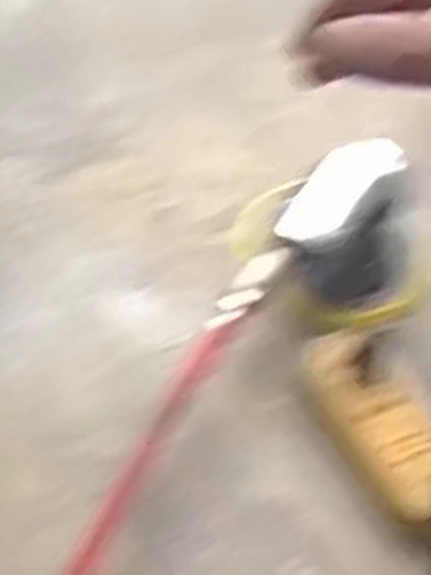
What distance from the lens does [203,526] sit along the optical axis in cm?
70.4

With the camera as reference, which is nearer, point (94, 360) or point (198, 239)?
point (94, 360)

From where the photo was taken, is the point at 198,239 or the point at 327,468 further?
the point at 198,239

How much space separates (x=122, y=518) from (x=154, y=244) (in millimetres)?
238

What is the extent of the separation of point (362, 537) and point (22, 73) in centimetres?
47.6

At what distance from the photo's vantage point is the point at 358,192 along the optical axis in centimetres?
76.3

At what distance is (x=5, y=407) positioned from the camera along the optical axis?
74.2 centimetres

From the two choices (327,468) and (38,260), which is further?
(38,260)

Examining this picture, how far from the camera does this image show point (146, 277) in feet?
2.719

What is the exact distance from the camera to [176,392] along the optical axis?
28.77 inches

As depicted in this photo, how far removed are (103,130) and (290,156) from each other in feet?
0.513

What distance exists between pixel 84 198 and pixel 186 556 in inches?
11.97

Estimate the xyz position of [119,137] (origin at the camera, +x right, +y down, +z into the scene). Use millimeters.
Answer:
(-79, -123, 920)

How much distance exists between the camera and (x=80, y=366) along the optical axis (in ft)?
2.504

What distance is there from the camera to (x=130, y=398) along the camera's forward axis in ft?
2.471

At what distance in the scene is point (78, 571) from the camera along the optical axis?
681 millimetres

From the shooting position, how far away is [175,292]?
822mm

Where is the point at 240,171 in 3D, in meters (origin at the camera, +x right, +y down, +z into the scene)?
(0.019, -0.091, 0.893)

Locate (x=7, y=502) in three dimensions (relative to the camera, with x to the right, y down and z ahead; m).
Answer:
(-0.136, 0.140, 0.707)

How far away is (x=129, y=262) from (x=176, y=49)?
0.233m

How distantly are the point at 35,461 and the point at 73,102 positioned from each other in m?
0.344
